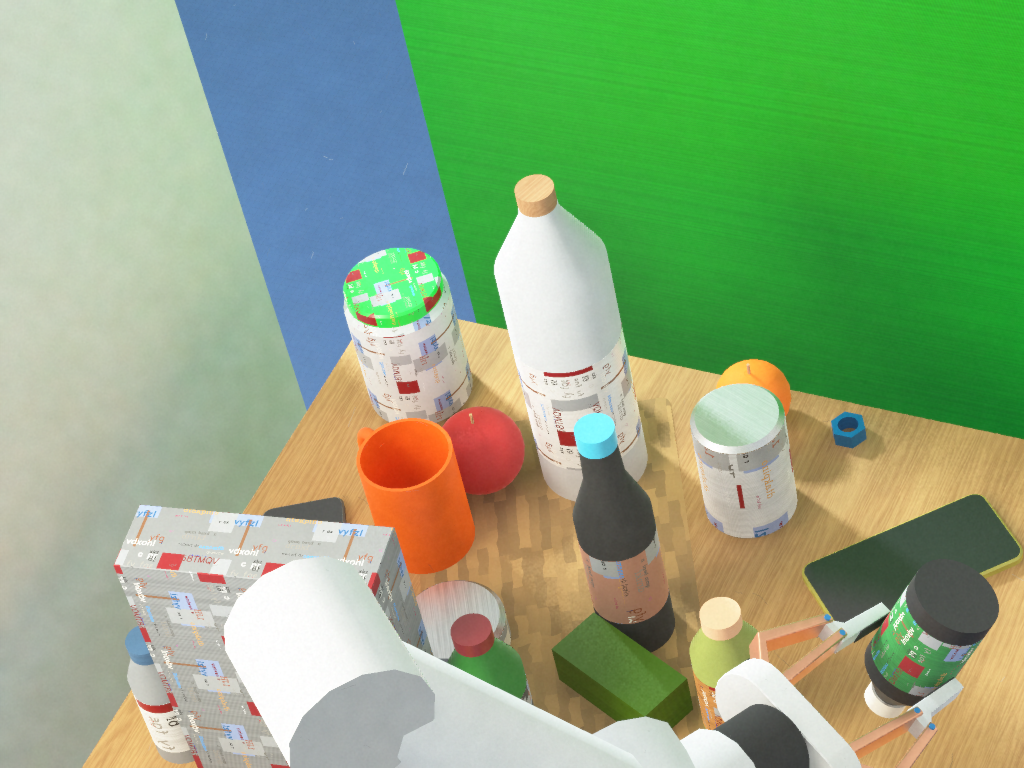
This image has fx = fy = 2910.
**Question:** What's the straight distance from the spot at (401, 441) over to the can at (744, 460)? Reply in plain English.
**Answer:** My estimate is 0.29 metres.

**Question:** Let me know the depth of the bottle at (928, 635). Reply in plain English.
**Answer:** Depth: 1.98 metres.

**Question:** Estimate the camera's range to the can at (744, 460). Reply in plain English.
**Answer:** 2.25 metres from the camera.

